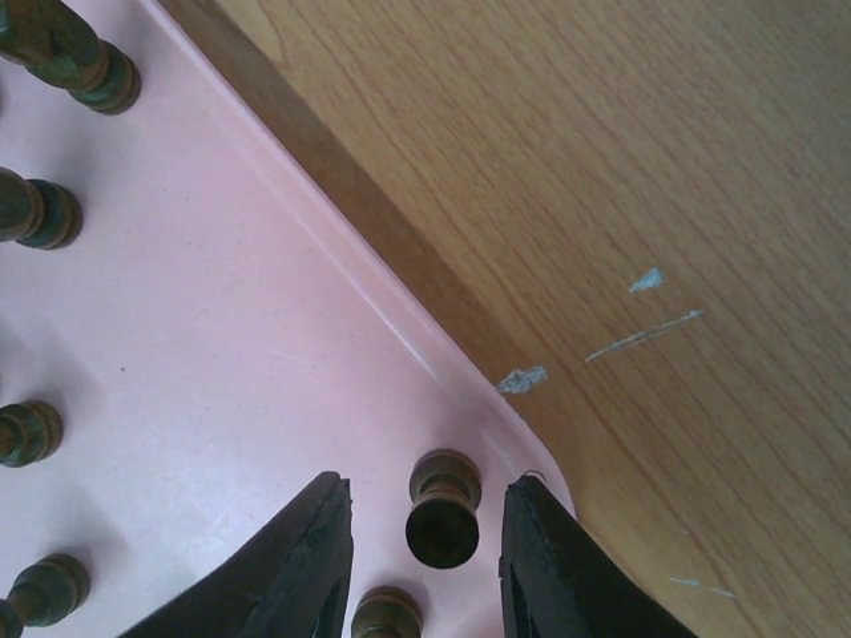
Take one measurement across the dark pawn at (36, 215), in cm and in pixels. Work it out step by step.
Real span: about 1.6 cm
Edges: (30, 246), (44, 181)
Apparent span = sqrt((44 - 30)^2 + (246 - 181)^2) = 66 px
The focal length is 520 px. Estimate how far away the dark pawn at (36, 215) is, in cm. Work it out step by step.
Distance = focal length * real span / apparent span = 520 * 1.6 / 66 = 12.6 cm
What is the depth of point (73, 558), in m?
0.13
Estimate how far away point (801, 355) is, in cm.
12.2
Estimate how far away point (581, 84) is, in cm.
12.6
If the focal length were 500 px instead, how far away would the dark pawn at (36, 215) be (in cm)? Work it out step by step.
Distance = focal length * real span / apparent span = 500 * 1.6 / 66 = 12.1 cm
